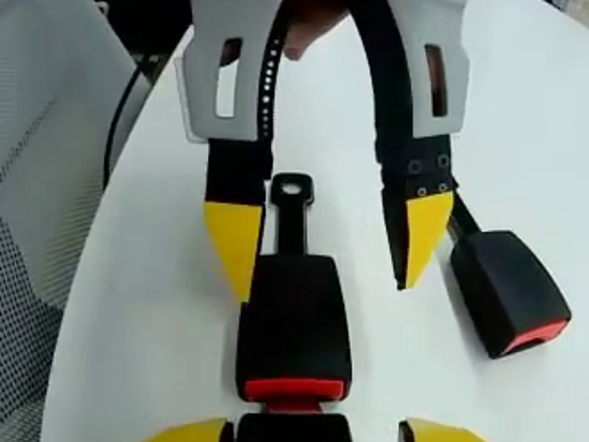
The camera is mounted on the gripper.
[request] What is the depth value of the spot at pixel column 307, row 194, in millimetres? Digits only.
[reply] 251
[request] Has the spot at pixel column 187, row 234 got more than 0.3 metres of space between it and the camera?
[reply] No.
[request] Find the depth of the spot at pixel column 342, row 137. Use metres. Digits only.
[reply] 0.31
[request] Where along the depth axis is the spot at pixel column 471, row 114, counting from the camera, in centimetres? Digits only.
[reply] 36
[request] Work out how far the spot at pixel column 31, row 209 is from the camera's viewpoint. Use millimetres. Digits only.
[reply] 217
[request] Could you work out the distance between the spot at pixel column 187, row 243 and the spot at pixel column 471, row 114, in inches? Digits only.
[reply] 12
